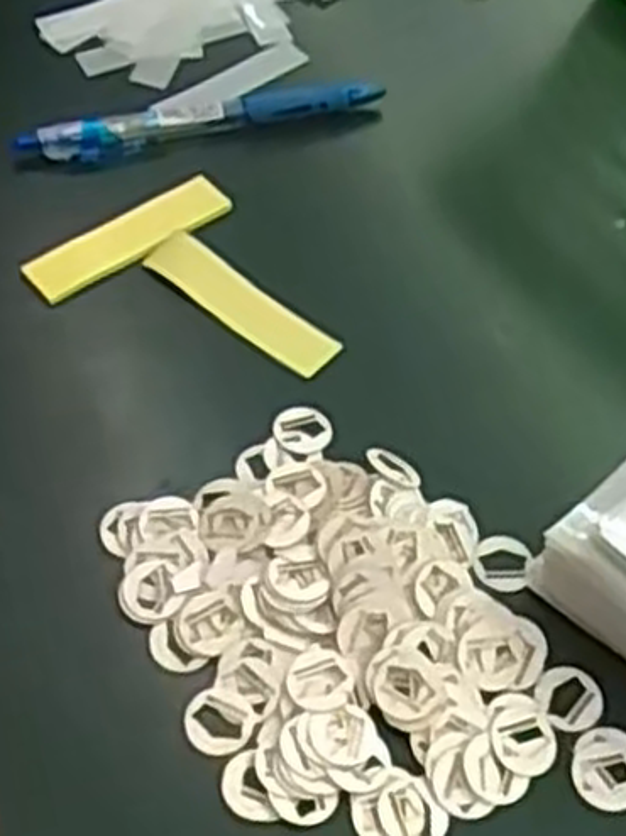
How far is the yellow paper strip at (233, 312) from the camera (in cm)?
40.7
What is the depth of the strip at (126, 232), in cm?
42.3
